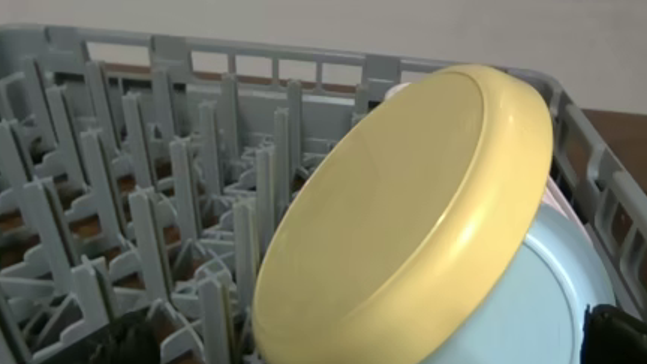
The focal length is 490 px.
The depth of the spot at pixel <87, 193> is 367mm.
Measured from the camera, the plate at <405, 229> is 179mm away.
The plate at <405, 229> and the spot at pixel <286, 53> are 286mm apart.
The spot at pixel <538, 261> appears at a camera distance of 173mm.
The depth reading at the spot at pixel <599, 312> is 95mm.
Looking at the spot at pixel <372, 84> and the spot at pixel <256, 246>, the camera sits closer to the spot at pixel <256, 246>.
